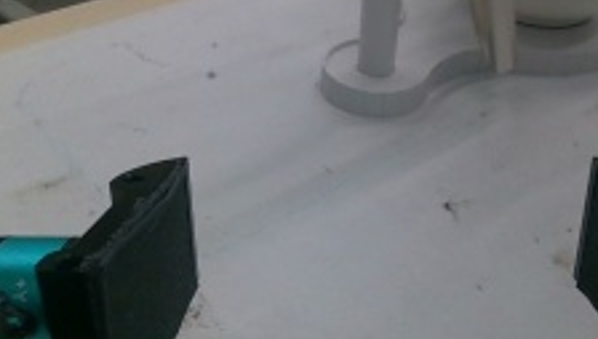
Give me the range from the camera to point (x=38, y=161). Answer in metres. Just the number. 0.274
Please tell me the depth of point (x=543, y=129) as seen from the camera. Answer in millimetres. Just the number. 292
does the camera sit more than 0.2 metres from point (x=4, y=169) Yep.
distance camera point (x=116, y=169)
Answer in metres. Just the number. 0.270
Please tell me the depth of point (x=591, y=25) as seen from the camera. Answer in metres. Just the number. 0.352
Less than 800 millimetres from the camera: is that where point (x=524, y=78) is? Yep.
